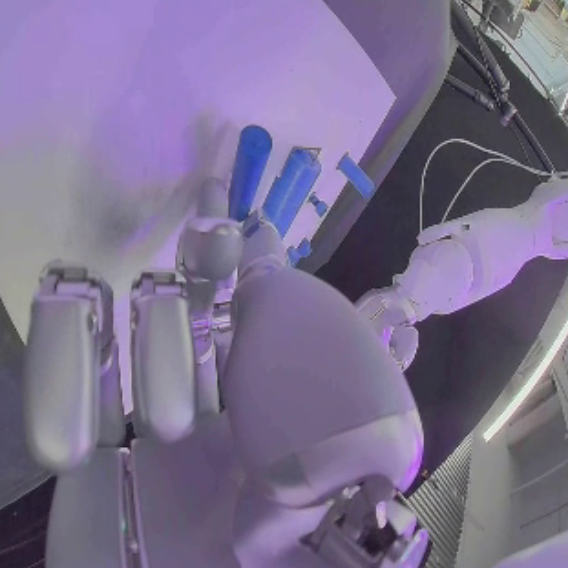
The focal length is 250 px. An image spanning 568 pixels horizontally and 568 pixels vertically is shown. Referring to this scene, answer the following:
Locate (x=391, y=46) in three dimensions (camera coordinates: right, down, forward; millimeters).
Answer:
(111, -181, 184)

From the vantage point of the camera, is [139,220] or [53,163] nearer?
[53,163]

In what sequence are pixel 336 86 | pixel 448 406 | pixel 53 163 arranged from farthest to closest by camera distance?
pixel 448 406 → pixel 336 86 → pixel 53 163

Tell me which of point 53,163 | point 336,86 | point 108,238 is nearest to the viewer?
point 53,163

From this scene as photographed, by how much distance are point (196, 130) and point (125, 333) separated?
12.6cm

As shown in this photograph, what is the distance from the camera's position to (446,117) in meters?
0.558

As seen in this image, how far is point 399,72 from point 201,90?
0.270m

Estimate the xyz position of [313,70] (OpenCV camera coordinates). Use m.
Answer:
(0.020, -0.105, 0.130)

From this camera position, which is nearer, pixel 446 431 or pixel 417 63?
pixel 417 63

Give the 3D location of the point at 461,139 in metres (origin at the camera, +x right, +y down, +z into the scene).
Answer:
(0.516, -0.315, 0.559)

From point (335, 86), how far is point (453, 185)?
0.635 metres

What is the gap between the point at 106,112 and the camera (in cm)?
6.1

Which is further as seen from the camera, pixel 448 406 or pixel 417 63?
pixel 448 406

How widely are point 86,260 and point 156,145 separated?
0.181 ft

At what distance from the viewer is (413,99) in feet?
1.208

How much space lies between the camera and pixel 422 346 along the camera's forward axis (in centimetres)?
94.3

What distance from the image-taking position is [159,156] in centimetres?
9.1

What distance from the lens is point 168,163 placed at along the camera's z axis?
9.8 centimetres

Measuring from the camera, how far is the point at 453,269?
32.9 cm

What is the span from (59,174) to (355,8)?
181 millimetres

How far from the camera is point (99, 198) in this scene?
79mm

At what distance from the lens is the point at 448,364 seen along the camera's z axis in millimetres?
913

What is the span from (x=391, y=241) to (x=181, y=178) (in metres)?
0.731
